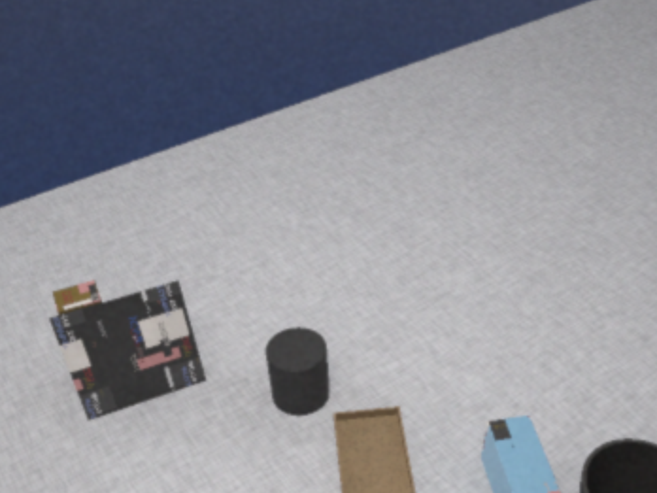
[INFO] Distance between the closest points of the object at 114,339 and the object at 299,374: 6 centimetres
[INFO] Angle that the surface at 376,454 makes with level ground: 0°
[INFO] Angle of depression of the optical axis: 39°
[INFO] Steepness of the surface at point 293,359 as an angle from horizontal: 1°
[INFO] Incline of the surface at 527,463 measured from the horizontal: 0°
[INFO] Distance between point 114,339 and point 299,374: 16 centimetres
